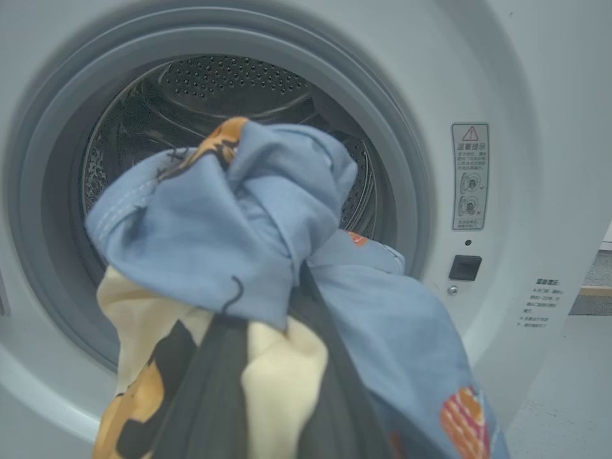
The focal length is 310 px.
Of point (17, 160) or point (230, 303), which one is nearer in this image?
point (230, 303)

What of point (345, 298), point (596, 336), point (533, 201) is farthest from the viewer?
point (596, 336)

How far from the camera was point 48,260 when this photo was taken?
0.235 meters

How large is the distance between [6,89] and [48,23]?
0.053 metres

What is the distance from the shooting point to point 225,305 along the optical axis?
74 millimetres

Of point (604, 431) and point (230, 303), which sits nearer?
point (230, 303)

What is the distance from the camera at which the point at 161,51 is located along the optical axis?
184 millimetres

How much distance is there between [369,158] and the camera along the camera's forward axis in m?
0.236

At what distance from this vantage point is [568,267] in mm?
261

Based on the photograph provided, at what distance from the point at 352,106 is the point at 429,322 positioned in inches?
6.07

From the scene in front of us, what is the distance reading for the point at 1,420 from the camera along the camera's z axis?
0.908 feet

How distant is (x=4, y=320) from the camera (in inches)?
9.92

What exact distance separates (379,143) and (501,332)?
195 millimetres

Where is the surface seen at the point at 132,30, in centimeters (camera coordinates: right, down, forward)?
(-10.4, -12.0, 17.6)

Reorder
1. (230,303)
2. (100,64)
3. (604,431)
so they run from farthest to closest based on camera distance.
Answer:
(604,431), (100,64), (230,303)

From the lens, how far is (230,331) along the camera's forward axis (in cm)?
7.2

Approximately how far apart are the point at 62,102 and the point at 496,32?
275 mm

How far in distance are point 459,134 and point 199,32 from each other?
0.184 m

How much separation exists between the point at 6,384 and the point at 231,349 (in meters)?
0.346

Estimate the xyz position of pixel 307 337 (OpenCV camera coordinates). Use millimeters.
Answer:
(0, 26, 77)

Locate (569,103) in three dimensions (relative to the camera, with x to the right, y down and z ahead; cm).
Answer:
(17.0, -8.2, 21.0)

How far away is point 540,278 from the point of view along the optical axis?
10.30 inches

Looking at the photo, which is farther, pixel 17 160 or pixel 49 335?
pixel 49 335
